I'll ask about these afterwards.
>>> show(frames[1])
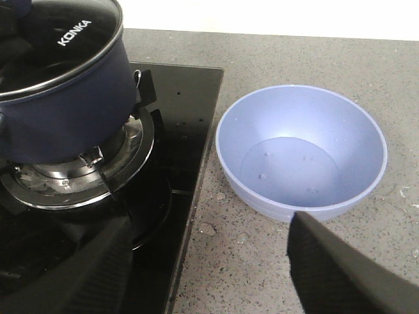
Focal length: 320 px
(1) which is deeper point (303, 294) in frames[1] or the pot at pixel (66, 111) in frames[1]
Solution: The pot at pixel (66, 111) in frames[1].
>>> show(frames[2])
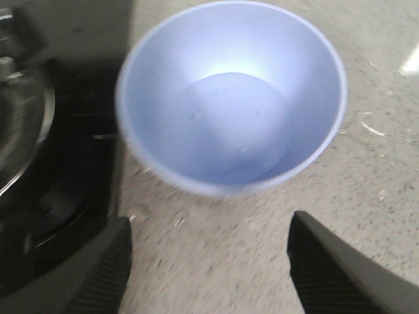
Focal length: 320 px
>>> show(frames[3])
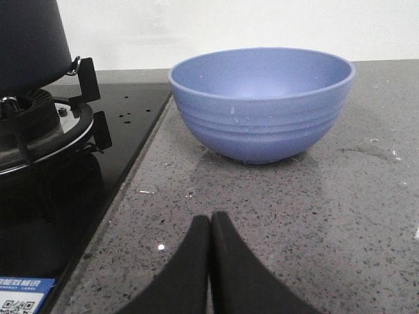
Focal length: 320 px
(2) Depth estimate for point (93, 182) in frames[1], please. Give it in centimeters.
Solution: 34.5 centimeters.
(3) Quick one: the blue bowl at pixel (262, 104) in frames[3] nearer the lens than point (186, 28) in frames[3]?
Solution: Yes.
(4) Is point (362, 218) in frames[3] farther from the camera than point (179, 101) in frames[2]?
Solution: No.
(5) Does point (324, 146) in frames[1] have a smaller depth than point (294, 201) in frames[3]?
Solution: No.
